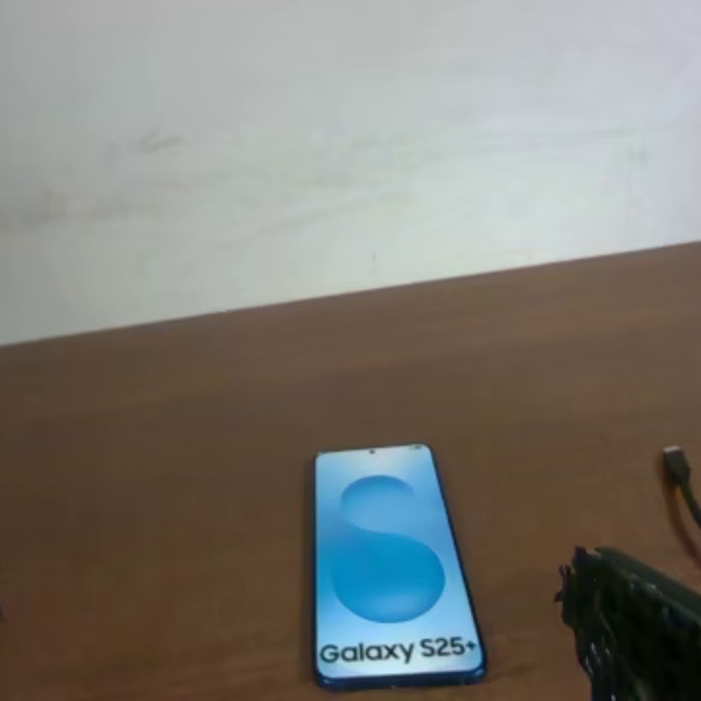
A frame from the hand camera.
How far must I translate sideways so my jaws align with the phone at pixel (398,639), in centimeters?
right: 4.9 cm
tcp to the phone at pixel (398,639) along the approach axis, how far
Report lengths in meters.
0.126 m
